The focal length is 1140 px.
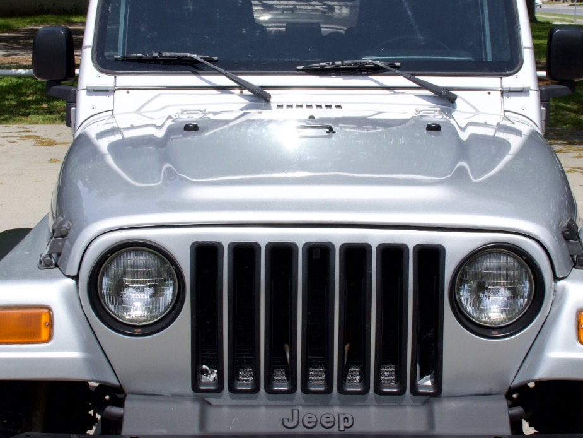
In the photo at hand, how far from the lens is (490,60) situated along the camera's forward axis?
154 inches

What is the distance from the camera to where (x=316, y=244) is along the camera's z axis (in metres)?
2.62

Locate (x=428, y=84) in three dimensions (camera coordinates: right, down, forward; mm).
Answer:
(450, -438, 3732)

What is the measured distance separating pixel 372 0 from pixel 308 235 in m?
1.59

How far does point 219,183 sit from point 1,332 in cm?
62

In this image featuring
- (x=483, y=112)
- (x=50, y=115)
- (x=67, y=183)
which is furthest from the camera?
(x=50, y=115)

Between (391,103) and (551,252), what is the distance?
116 centimetres

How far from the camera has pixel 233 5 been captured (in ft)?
13.0

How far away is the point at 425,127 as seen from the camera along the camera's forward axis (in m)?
3.37

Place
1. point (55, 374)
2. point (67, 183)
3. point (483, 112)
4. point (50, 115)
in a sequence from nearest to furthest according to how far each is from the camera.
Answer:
point (55, 374) → point (67, 183) → point (483, 112) → point (50, 115)

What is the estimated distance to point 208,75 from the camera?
12.5 ft

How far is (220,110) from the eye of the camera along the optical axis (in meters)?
3.65

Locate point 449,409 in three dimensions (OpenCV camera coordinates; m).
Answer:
(0.37, 0.45, 2.67)

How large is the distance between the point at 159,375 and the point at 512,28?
1942 millimetres

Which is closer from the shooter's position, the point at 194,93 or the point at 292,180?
the point at 292,180

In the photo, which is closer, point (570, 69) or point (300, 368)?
point (300, 368)

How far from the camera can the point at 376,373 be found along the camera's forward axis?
2.68 meters

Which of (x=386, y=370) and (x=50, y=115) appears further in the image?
(x=50, y=115)

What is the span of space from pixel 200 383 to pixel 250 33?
62.7 inches

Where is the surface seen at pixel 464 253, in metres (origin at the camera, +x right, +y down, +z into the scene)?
(0.40, 0.08, 2.61)

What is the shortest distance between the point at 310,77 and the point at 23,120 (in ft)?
35.2

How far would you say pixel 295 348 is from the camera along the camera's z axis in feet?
8.69

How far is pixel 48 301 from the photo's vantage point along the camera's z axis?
2673mm
